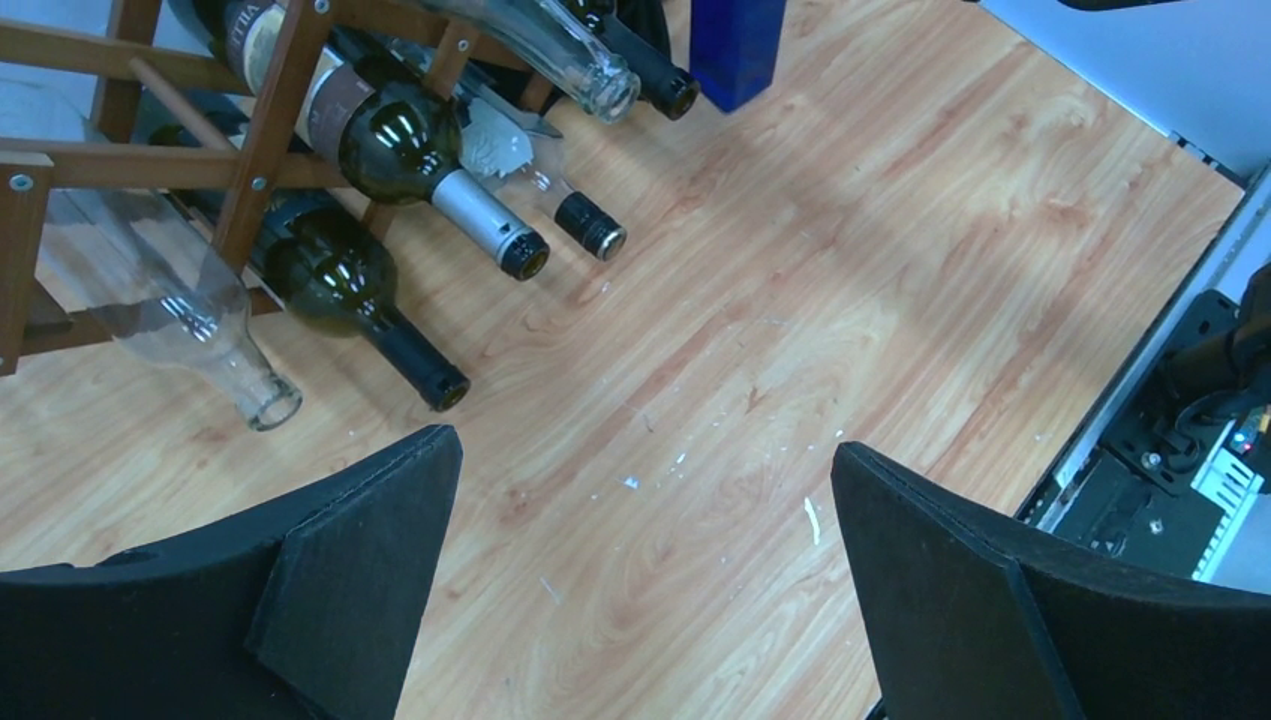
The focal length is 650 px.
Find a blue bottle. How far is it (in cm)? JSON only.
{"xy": [735, 36], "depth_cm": 51.3}
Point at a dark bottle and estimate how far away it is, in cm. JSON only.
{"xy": [669, 86], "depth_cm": 40.3}
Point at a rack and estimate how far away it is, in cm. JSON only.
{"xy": [41, 165], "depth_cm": 26.9}
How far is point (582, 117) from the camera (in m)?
0.59
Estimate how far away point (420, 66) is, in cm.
44.6
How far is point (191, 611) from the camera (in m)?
0.06
